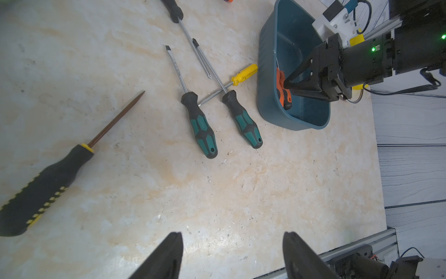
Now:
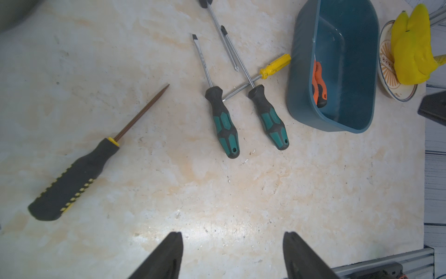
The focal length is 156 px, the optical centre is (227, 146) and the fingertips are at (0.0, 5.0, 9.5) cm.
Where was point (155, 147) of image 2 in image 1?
[132, 152]
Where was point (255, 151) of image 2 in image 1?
[232, 151]
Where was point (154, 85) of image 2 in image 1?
[129, 92]
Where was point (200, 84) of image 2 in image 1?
[176, 90]
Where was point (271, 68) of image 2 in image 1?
[241, 75]
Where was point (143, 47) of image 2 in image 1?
[116, 56]
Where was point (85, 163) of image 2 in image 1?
[56, 170]
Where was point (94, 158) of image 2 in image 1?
[65, 165]
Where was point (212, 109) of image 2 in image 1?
[188, 114]
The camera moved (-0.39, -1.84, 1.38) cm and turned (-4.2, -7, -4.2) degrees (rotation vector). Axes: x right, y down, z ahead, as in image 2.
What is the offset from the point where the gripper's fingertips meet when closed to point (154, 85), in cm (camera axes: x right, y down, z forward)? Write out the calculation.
Match in image 1: (129, 92)
Lens distortion: small
With the camera's turn undone = (129, 92) rotated by (4.2, 7, 4.2) degrees = (156, 77)
Parallax in y = 77 − 85 = -8 px, too small to triangulate
Depth ≈ 21.2 cm
Right of the camera ≈ -10.0 cm
Down from the camera ≈ -7.8 cm
Offset = (right, down, depth) − fingertips = (-10.0, -7.8, 21.2) − (0.0, 5.0, 9.5) = (-10.0, -12.8, 11.7) cm
Between the fingers? no
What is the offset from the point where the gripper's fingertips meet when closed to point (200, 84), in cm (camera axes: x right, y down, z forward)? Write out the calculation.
Match in image 1: (176, 90)
Lens distortion: small
With the camera's turn undone = (176, 90) rotated by (4.2, 7, 4.2) degrees = (200, 76)
Parallax in y = 76 − 84 = -8 px, too small to triangulate
Depth ≈ 23.7 cm
Right of the camera ≈ -4.1 cm
Down from the camera ≈ -8.9 cm
Offset = (right, down, depth) − fingertips = (-4.1, -8.9, 23.7) − (0.0, 5.0, 9.5) = (-4.1, -13.9, 14.2) cm
Between the fingers? no
